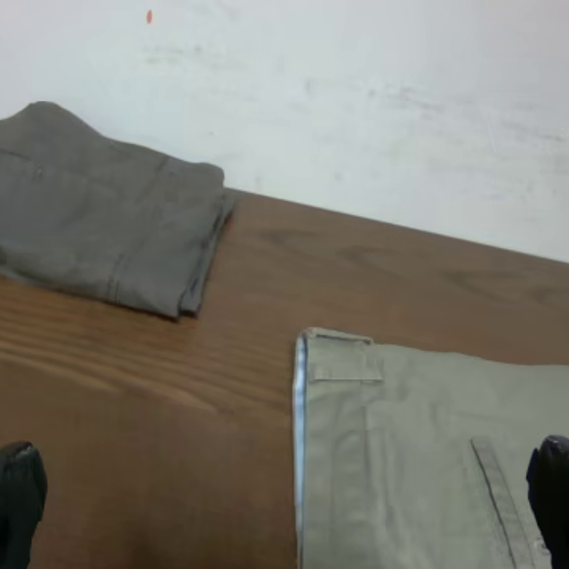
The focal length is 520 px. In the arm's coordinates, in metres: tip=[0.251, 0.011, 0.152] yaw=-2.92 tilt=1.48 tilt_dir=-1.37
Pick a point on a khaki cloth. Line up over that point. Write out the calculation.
Khaki cloth: pixel (399, 403)
Going straight down, the gripper lands: below the picture
Gap right in the picture ≈ 0.113 m
Gap up in the picture ≈ 0.193 m
Picture right, in the arm's axes = (cos(yaw), sin(yaw)) = (cos(-2.92), sin(-2.92)) = (-0.976, -0.220)
Picture up, in the arm's axes = (-sin(yaw), cos(yaw)) = (0.220, -0.976)
Move = gap right × picture right + gap up × picture up = 0.113 × (-0.976, -0.220) + 0.193 × (0.220, -0.976) = (-0.068, -0.213) m
Goal = tip + move = (0.251, 0.011) + (-0.068, -0.213) = (0.183, -0.202) m
Distance to move = √((-0.068)² + (-0.213)²) = 0.224 m
Lined up to begin with (within 0.02 m)? 0.224 ≥ 0.02, so no
